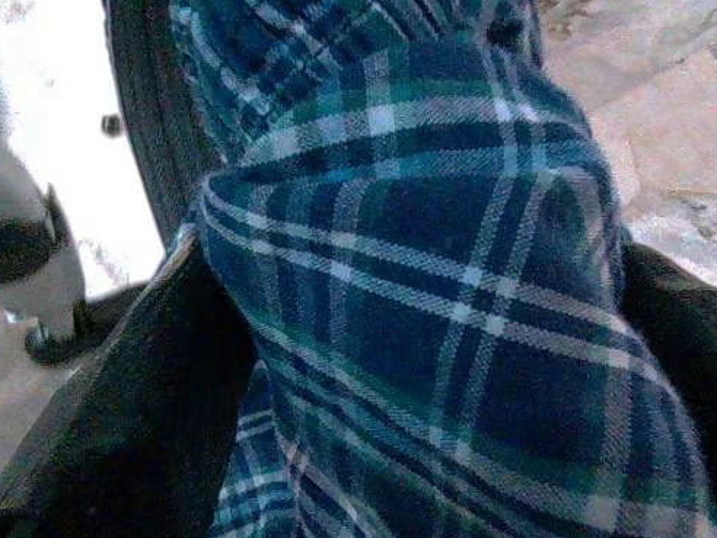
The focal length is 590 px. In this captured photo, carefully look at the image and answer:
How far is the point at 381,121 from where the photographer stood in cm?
6.9

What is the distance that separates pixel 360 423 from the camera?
0.069 metres

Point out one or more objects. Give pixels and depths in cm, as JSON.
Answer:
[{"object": "plaid shirt", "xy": [451, 338], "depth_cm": 6.1}]

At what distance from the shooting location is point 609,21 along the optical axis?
104.4 centimetres

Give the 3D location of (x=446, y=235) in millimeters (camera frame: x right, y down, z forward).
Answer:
(9, -4, 63)

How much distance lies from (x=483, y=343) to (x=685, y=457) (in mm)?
24

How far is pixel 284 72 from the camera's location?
3.34 inches

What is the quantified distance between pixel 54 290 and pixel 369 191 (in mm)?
581

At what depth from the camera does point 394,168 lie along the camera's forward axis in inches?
2.70

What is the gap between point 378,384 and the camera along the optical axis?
0.216ft

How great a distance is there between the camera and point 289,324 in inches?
2.80

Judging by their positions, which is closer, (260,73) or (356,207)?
(356,207)

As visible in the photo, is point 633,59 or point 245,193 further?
point 633,59

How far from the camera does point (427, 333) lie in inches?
2.45

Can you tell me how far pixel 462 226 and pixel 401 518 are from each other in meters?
0.036

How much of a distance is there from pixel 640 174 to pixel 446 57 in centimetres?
96.1

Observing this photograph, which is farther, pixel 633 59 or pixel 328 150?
pixel 633 59

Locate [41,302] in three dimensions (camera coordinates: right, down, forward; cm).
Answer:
(-30.3, 3.2, 57.5)
